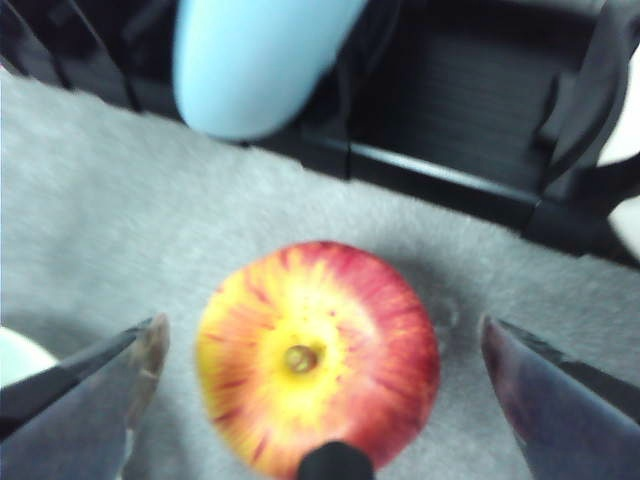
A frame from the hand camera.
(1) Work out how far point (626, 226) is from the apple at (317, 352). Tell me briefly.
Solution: Close to 11.4 cm.
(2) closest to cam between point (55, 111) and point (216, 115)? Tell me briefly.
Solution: Point (216, 115) sits closer.
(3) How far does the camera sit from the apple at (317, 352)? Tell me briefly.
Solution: The depth is 11.3 cm.
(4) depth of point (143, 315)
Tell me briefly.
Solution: The camera is 19.2 cm from point (143, 315).
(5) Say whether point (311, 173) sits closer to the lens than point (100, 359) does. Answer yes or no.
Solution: no
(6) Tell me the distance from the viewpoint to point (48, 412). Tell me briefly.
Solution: That's 7.8 cm.
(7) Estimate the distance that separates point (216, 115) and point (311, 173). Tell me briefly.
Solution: About 8.6 cm.
